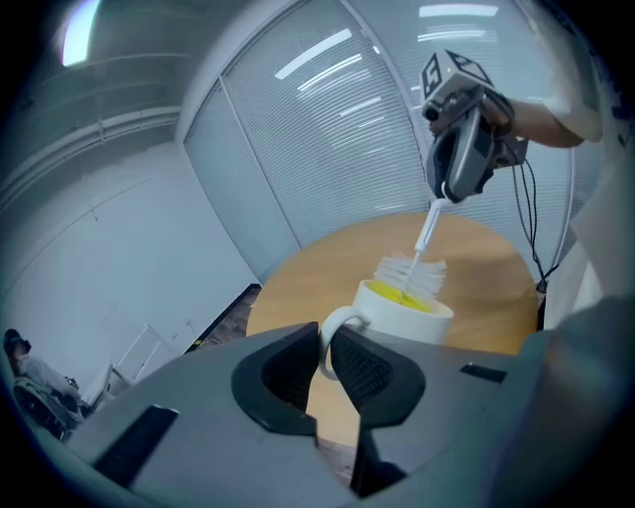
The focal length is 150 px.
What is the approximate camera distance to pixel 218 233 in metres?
1.787

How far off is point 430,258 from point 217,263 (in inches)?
87.36

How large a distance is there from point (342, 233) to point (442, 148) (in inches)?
29.42

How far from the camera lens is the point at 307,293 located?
51.4 centimetres

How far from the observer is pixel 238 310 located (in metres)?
1.863

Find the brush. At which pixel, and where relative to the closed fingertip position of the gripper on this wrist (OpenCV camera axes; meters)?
(413,276), offset (0.066, -0.034, -0.001)

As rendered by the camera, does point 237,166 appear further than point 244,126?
Yes

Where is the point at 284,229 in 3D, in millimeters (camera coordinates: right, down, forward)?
(-332, -205, 1326)

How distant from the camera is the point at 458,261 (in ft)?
1.122

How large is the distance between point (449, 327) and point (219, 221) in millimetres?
2303

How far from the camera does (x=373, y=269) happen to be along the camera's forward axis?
486mm

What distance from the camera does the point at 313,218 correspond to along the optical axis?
114.6cm

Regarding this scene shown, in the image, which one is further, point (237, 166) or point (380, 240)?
point (237, 166)

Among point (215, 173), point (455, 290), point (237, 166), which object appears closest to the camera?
point (455, 290)

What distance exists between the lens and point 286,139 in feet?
2.862

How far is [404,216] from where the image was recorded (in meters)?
0.744

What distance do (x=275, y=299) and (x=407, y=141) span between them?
3.272 ft

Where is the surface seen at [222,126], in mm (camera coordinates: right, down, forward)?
(-888, -1140, 968)
